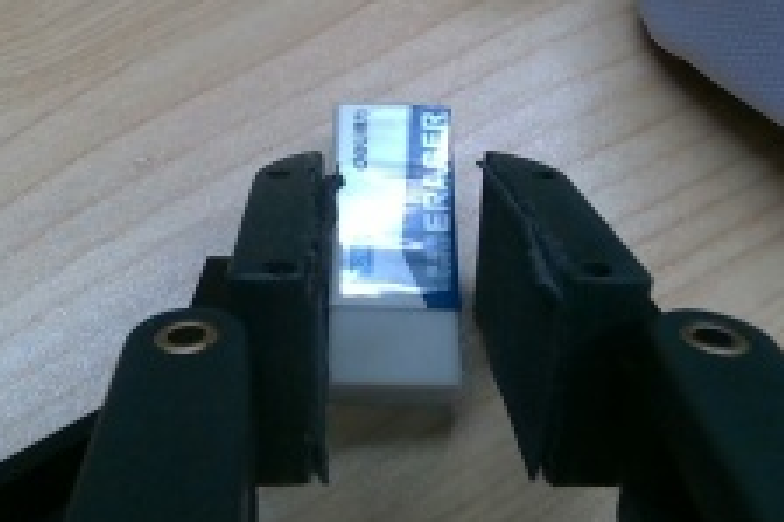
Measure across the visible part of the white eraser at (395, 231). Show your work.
Physical size ~ 3.8 cm
Opposite edges: (395, 106), (395, 401)
Size in pixels = 401 - 106 = 295 px
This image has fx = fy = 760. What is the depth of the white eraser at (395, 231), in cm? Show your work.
Depth = focal length * physical size / size in pixels = 760 * 3.8 / 295 = 9.8 cm
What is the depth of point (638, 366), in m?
0.07
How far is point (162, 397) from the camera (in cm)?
6.2
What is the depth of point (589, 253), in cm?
7.3
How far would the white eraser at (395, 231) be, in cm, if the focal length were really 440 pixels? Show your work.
Depth = focal length * physical size / size in pixels = 440 * 3.8 / 295 = 5.7 cm
